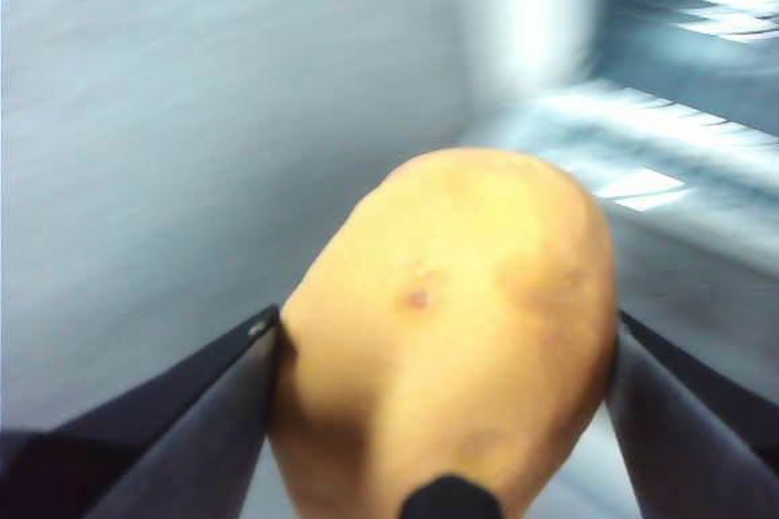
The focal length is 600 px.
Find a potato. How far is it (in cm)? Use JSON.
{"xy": [450, 323], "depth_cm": 9.6}
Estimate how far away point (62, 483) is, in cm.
6.3
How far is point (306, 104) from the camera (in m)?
0.400
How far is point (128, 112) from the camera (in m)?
0.427
